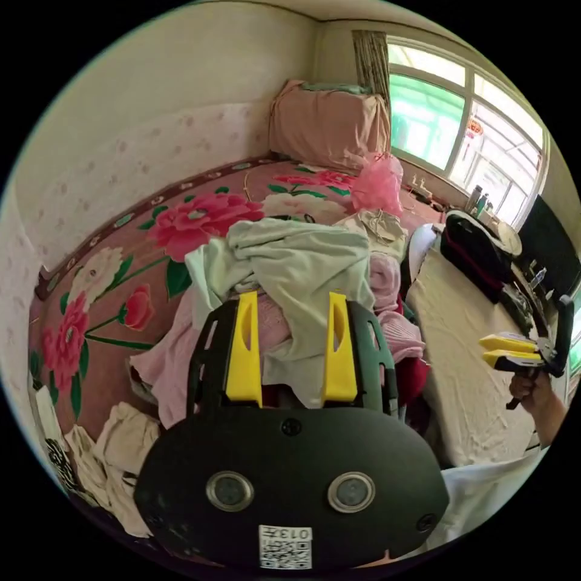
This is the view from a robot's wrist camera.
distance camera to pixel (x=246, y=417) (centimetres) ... 4.7
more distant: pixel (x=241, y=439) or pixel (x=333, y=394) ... pixel (x=333, y=394)
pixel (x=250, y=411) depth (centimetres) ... 4.9
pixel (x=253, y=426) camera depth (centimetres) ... 4.5
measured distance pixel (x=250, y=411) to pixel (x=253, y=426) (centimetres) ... 0.5
